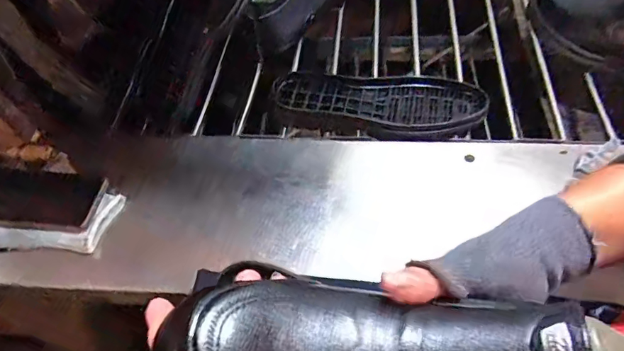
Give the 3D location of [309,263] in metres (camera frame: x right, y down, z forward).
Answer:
(-0.003, 0.102, 0.531)

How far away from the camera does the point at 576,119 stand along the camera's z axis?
0.758 metres

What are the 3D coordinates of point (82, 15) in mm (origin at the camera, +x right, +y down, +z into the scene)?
(-325, -227, 652)

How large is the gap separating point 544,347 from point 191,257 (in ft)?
1.792

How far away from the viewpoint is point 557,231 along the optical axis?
0.318m

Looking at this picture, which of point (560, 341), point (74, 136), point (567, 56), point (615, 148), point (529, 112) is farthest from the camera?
point (529, 112)

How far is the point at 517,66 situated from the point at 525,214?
73.6 cm

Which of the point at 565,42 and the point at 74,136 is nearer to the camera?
the point at 74,136

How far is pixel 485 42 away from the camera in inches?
39.69

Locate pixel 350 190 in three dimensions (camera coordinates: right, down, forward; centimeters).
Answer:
(4.8, 1.8, 57.7)

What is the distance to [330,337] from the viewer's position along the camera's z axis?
9.60 inches

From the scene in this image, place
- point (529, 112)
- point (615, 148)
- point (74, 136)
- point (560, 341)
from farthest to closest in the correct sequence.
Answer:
1. point (529, 112)
2. point (74, 136)
3. point (615, 148)
4. point (560, 341)

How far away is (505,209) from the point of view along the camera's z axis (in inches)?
22.26

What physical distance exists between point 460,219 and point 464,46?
589 mm

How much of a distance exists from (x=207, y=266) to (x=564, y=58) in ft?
2.085

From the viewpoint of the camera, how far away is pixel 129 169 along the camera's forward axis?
65.6cm

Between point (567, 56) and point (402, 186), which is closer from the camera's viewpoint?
point (402, 186)

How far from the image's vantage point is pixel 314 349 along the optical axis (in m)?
0.241

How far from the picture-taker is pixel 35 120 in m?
0.616

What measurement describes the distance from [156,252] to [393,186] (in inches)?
14.50

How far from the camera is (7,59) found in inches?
22.58

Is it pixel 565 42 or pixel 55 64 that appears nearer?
pixel 55 64

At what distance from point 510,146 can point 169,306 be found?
19.45 inches
